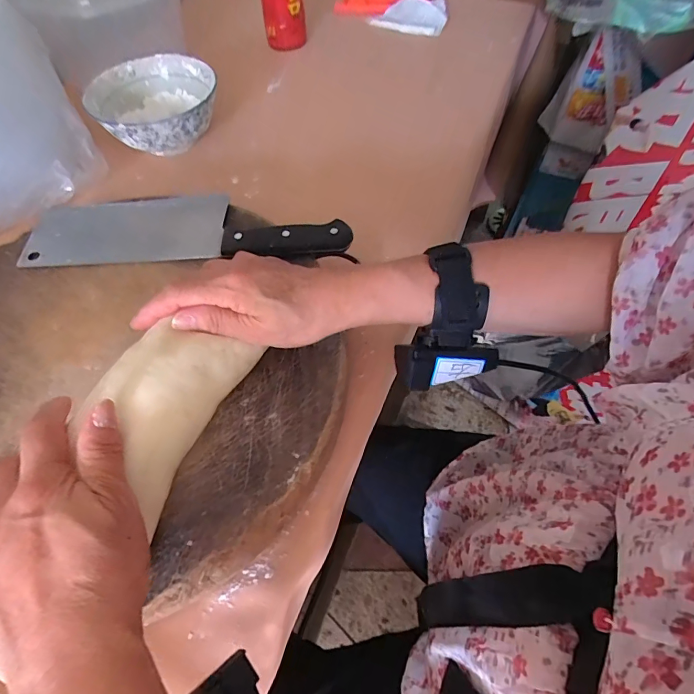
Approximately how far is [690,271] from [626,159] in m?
0.486

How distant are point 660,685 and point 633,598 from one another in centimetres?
3.3

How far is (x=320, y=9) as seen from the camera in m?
0.747

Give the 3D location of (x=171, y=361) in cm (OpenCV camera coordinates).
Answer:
(-10.5, 0.9, 24.7)

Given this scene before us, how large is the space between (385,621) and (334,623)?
107 mm

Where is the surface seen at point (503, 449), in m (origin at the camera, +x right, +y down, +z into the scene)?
(0.179, 0.117, 0.470)

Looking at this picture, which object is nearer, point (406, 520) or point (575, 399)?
point (406, 520)

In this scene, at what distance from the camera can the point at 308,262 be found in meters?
0.366

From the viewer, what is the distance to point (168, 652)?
0.247 metres

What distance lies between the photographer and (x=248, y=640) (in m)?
0.251

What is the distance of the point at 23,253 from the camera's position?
0.371m

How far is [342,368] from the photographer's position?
0.307m

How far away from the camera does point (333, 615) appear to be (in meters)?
0.872

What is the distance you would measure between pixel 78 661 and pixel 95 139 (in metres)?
0.513

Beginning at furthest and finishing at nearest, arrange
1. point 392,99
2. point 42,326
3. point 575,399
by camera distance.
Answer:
point 575,399 → point 392,99 → point 42,326

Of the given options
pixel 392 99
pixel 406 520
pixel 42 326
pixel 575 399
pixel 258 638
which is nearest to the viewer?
pixel 258 638

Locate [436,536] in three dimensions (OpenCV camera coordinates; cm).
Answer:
(9.8, 20.7, 45.3)

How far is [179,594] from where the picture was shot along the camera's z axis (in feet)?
0.778

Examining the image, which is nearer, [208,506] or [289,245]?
[208,506]

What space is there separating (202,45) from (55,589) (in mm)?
943

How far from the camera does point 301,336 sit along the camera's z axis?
0.279m

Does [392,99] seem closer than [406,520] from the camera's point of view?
No

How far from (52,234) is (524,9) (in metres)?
0.781
